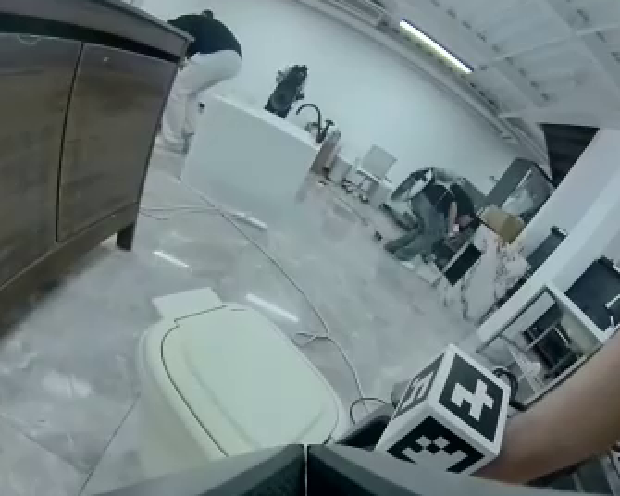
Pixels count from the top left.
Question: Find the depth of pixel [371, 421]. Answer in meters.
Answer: approx. 0.259 meters

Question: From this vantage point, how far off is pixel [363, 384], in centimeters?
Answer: approx. 98.1 centimeters

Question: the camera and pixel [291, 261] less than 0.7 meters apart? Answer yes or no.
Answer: no

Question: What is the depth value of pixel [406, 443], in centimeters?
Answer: approx. 15.2 centimeters

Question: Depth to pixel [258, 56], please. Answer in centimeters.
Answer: approx. 432.8 centimeters

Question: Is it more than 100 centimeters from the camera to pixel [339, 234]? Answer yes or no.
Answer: yes

